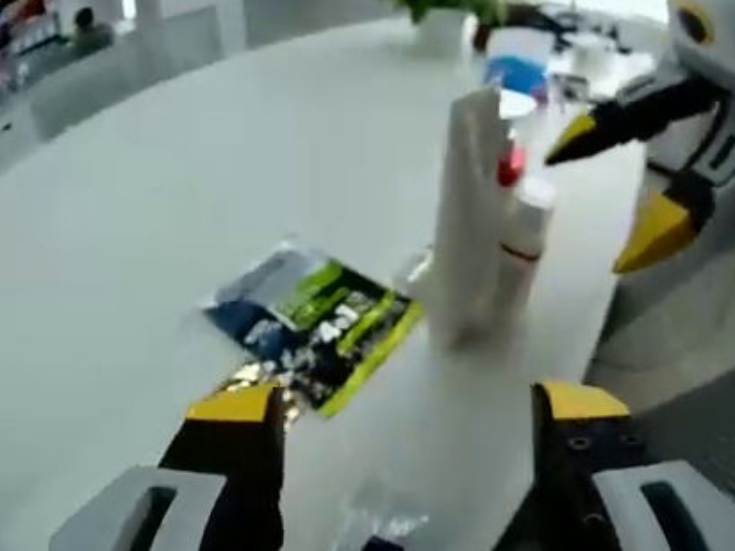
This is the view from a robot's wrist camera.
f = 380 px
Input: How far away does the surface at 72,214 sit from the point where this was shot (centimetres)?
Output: About 43.4 cm from the camera.
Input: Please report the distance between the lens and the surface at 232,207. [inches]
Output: 16.4 in, roughly.
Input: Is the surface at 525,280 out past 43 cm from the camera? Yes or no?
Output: no
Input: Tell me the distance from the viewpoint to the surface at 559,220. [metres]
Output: The surface at 559,220 sits about 0.369 m away.
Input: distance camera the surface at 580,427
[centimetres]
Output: About 7.7 cm.
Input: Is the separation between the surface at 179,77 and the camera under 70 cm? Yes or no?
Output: no
